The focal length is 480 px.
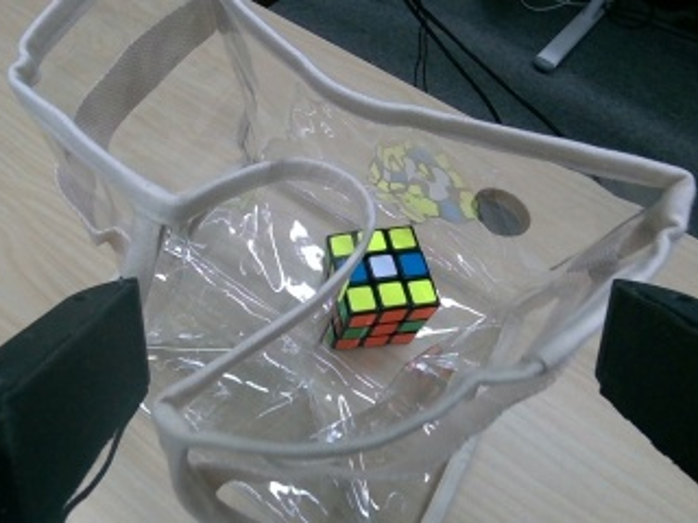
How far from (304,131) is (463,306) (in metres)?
0.198

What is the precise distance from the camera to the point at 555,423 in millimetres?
309

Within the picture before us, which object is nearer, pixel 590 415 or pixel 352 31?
pixel 590 415

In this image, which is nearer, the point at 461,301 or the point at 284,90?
the point at 461,301

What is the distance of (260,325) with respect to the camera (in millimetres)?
310

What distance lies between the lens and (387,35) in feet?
5.139

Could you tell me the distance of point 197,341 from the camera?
0.300m

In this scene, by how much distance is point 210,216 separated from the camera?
348 millimetres

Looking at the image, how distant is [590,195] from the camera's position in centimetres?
41.7

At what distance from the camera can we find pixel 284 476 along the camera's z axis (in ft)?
0.879

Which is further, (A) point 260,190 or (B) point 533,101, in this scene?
(B) point 533,101

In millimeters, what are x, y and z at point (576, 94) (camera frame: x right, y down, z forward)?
(709, -521, 1502)

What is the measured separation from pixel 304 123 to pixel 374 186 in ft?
0.288

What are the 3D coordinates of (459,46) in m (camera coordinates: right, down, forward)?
(0.361, -0.707, 1.569)

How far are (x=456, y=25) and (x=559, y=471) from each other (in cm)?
164.7

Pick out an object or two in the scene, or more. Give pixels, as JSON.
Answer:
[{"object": "clear bag", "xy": [304, 360]}]

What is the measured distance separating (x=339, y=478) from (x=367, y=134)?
276mm

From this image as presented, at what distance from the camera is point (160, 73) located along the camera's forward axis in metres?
0.229
